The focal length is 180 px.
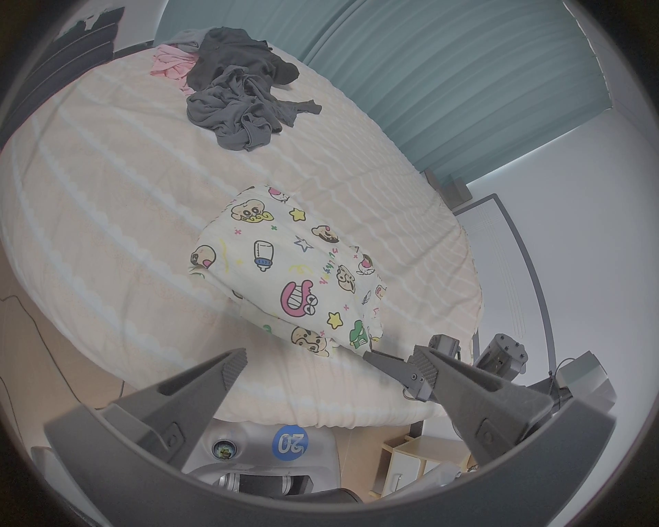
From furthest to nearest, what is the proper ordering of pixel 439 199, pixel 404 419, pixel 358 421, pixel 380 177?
pixel 439 199
pixel 380 177
pixel 404 419
pixel 358 421

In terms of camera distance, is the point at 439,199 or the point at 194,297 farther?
the point at 439,199

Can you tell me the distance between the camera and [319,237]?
0.258 meters

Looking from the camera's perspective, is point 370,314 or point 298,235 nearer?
point 298,235

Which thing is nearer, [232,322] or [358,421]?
[232,322]

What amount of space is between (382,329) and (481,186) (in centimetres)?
175.9

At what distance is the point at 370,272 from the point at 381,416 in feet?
0.977

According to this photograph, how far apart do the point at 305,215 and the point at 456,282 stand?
767 mm

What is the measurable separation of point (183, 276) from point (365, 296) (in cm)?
26.9

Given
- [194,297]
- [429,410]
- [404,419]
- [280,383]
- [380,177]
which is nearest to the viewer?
[194,297]

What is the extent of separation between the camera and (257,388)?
184 millimetres

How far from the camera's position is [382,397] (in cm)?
29.2

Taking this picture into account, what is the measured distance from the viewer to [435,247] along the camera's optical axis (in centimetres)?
69.8

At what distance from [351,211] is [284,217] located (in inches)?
9.00

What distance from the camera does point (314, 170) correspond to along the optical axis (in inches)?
15.30

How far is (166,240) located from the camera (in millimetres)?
170

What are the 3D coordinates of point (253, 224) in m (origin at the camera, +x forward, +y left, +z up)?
(0.203, 0.092, 0.047)

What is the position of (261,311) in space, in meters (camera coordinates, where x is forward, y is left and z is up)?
(0.208, 0.083, -0.059)

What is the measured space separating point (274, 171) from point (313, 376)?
1.187 ft

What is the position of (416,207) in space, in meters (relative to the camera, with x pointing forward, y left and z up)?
(0.767, -0.414, 0.263)

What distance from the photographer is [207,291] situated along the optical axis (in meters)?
0.187

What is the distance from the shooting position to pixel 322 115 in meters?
0.541

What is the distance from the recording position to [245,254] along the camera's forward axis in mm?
186
